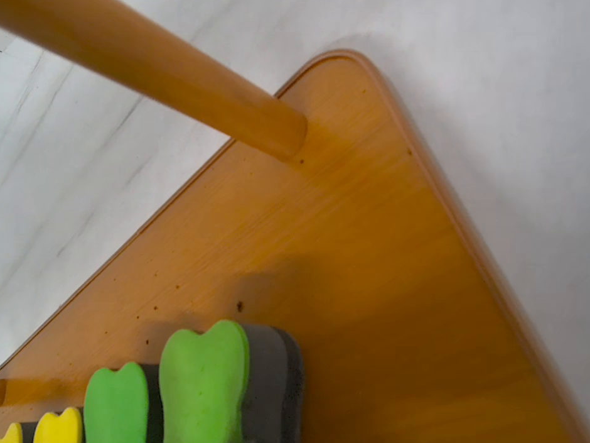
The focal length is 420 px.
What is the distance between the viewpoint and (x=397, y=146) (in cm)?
11.4

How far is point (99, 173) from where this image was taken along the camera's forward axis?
228 millimetres

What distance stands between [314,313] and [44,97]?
0.299m

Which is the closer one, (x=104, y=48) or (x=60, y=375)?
(x=104, y=48)

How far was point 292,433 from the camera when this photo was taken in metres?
0.102

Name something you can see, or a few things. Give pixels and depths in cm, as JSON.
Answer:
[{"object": "end green eraser", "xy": [203, 393], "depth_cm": 9.8}]

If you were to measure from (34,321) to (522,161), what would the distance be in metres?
0.266

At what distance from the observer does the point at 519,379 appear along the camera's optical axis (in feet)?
0.294

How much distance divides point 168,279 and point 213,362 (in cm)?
7.0

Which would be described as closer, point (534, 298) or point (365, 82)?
point (534, 298)

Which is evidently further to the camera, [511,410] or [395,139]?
[395,139]

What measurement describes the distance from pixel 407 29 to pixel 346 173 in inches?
1.70

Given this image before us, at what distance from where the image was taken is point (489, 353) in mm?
93

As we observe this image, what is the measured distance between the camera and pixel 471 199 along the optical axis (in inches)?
4.23

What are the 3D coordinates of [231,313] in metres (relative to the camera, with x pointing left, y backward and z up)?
(0.022, -0.137, -0.028)

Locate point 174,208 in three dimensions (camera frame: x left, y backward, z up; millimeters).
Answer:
(50, -166, 5)

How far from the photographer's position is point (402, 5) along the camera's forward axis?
0.130 m

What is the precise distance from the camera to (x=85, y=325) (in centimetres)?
19.4
